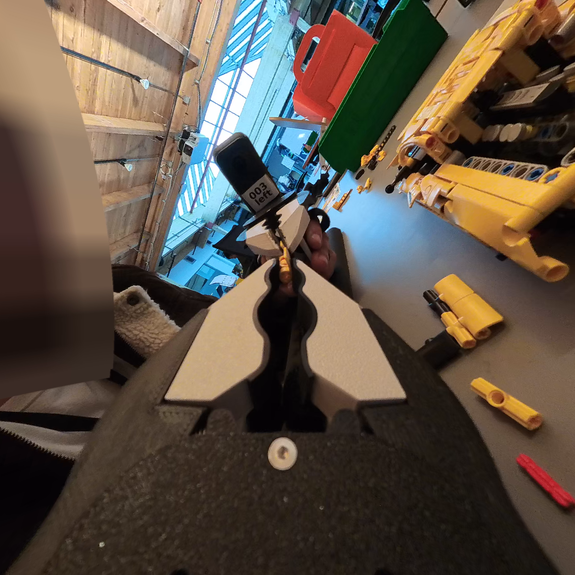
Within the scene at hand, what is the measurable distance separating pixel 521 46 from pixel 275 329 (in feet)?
1.120

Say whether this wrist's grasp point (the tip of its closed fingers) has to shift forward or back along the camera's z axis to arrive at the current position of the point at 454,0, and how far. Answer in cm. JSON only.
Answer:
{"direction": "forward", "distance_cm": 36.1}

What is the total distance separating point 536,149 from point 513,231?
0.078 meters

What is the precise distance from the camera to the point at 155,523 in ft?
0.134

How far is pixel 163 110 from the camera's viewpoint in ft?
13.850

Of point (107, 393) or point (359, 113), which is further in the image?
point (359, 113)

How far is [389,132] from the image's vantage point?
1.498 ft

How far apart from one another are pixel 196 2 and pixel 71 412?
5.679 meters

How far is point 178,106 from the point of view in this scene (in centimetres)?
432.7

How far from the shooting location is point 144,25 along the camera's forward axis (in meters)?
2.899

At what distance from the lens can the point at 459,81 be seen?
0.456 ft

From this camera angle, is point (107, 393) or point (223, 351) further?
point (107, 393)

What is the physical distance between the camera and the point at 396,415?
0.198ft

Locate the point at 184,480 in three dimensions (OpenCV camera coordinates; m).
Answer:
(-0.020, 0.037, 0.046)

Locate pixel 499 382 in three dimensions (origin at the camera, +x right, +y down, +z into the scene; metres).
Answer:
(0.096, 0.043, 0.109)

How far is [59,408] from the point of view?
9.40 inches

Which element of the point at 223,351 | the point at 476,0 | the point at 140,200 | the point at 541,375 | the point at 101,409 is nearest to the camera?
the point at 223,351

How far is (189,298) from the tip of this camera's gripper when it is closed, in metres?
0.298

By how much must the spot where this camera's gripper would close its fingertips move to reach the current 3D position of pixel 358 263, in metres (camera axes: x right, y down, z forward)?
(0.092, -0.016, 0.158)

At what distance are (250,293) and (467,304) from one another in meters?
0.120

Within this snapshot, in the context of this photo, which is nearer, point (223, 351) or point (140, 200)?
point (223, 351)

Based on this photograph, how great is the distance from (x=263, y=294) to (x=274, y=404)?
190 millimetres

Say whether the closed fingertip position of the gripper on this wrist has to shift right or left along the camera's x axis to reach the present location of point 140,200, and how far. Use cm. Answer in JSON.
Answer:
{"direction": "left", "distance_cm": 296.5}

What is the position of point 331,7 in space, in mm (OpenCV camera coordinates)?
(876, -5547, 4782)

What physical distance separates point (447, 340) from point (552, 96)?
0.119 m

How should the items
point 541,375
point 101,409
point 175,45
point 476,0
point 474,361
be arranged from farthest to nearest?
point 175,45, point 476,0, point 101,409, point 474,361, point 541,375

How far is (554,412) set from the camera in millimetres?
89
